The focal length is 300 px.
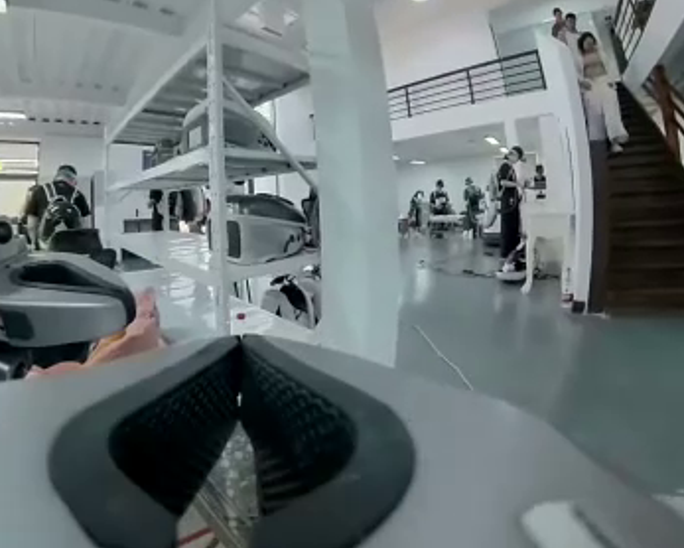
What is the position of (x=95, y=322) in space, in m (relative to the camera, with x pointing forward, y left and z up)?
(0.133, 0.133, -0.035)

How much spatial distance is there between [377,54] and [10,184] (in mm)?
5695

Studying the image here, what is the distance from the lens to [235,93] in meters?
0.829

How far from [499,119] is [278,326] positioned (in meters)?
6.107

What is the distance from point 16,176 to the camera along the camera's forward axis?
9.154 ft

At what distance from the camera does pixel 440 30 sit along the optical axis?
17.630ft

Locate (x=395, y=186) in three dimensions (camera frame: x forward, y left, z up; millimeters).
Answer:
(1220, -227, 347)

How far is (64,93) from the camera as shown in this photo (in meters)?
2.130

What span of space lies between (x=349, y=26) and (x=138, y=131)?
5.313 feet

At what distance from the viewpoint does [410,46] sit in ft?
19.101

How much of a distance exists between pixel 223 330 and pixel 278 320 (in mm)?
686

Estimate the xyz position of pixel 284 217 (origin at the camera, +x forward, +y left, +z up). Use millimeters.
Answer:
(1201, 228, 226)

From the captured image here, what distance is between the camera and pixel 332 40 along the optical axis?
95.1 cm

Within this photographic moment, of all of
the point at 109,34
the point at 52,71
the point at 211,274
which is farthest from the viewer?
the point at 52,71

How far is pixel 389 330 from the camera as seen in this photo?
1331mm

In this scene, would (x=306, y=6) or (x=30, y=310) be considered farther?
(x=306, y=6)

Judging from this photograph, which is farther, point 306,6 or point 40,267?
point 306,6

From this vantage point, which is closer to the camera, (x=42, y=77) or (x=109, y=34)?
(x=109, y=34)

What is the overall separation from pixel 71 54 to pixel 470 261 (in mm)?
5492

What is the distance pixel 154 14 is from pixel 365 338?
2644 millimetres

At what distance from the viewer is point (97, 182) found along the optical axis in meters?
3.824

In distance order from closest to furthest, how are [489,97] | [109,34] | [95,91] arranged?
[109,34]
[95,91]
[489,97]

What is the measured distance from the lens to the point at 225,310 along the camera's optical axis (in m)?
0.944
